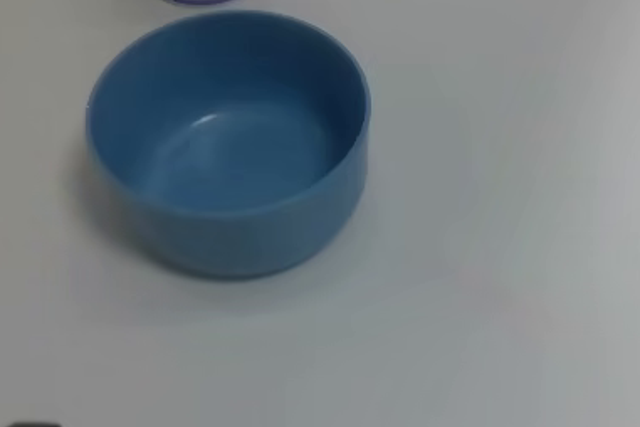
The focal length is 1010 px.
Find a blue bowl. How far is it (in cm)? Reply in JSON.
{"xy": [229, 120], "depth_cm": 48.0}
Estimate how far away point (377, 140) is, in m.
0.487
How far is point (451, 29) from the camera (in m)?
0.536
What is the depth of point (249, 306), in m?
0.429
